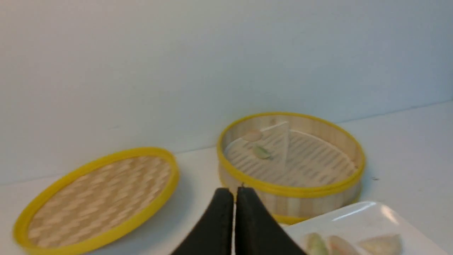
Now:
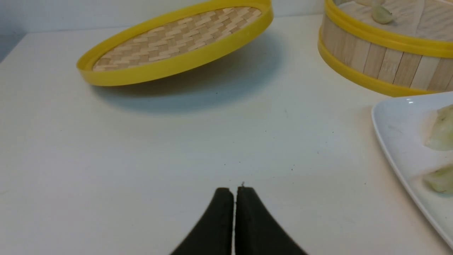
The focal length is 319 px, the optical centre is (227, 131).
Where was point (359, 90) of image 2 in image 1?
hidden
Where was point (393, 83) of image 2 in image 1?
[274, 213]
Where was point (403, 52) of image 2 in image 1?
[275, 195]
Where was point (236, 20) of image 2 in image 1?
[152, 170]
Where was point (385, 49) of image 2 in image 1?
[264, 192]
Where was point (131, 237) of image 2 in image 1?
out of view
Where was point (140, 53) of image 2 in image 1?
[69, 208]
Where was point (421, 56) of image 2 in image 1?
[287, 197]
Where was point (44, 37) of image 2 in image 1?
out of view
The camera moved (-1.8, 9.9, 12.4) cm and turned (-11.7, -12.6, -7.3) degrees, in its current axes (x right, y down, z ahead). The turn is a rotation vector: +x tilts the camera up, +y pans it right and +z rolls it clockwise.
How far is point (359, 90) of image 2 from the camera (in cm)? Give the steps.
In image 1: hidden, so can't triangulate
Depth by eye ≈ 39.3 cm
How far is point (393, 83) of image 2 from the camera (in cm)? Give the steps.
In image 1: (274, 213)
Lens distortion: small
Without the rotation = (274, 213) rotated by (11.7, 12.6, 7.3) degrees = (339, 159)
Shift in y = 159 − 83 = 76 px
Pixels from centre = 159 − 131 = 28 px
Depth = (focal length × move down − pixels from centre × move ahead) / shift = (319 × 9.9 − 28 × 12.4) / 76 = (3158.1 − 347.2) / 76 = 2810.9 / 76 = 37.0 cm
